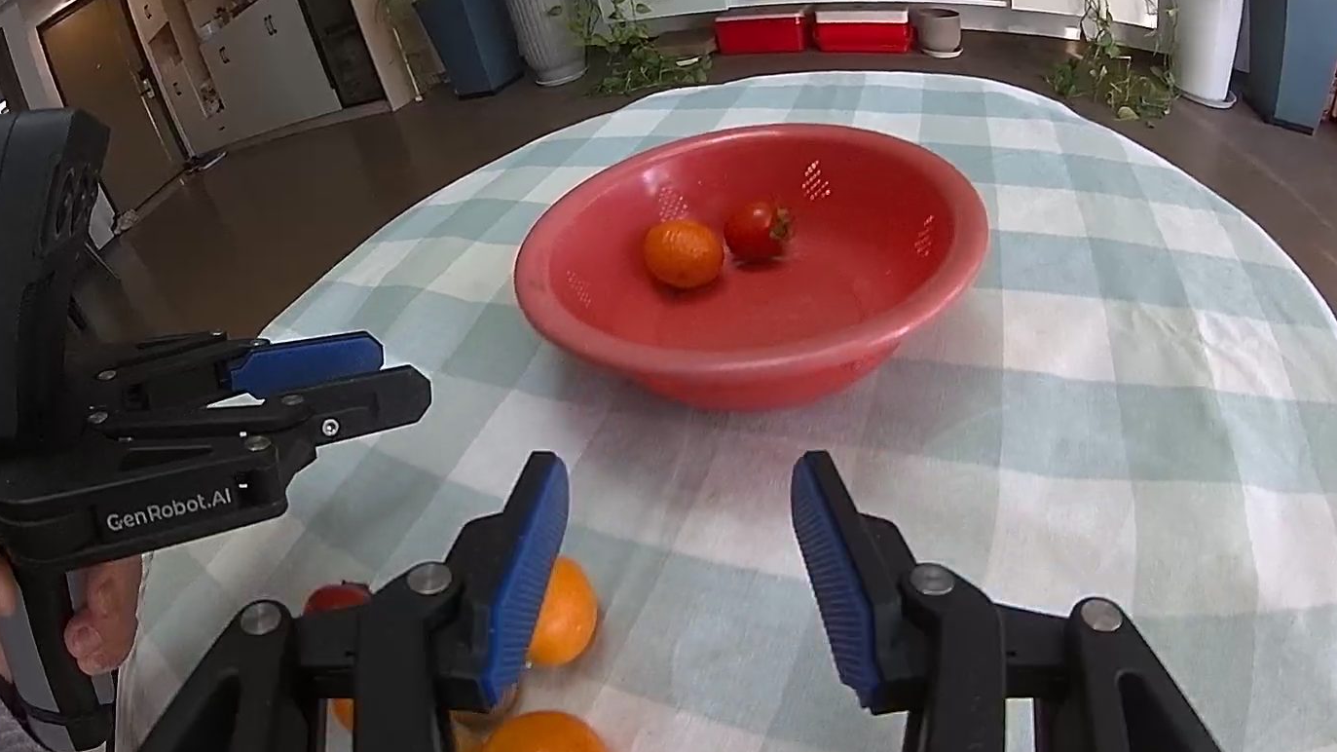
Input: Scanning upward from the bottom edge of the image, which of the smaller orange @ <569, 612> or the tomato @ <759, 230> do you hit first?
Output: the smaller orange
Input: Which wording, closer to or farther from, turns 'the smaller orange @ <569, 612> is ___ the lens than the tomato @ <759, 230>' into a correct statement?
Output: closer to
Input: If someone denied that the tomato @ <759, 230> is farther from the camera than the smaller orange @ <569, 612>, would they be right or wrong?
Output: wrong
